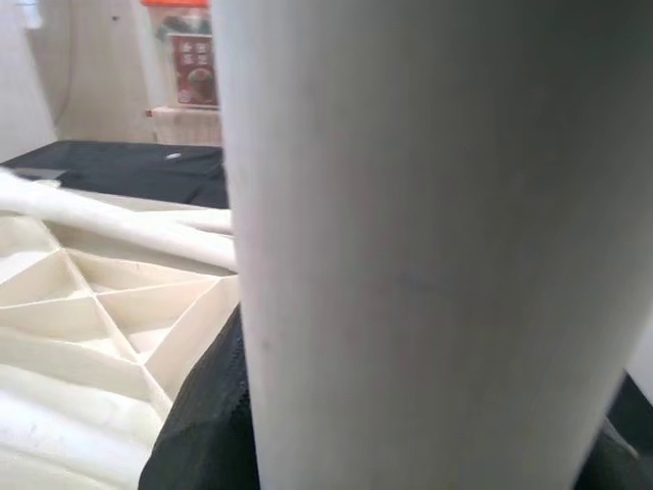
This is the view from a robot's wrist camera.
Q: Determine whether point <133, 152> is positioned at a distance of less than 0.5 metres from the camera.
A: no
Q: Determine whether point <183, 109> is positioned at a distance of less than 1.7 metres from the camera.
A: yes
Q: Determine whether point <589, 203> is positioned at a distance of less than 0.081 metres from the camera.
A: yes
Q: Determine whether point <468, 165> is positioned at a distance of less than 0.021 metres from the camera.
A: no
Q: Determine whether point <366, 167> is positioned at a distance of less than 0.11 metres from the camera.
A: yes
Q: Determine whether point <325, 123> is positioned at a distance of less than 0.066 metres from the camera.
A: yes
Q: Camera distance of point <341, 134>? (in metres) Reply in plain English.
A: Point <341, 134> sits 0.044 metres from the camera.
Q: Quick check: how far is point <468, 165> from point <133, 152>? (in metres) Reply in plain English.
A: The distance from point <468, 165> to point <133, 152> is 0.882 metres.
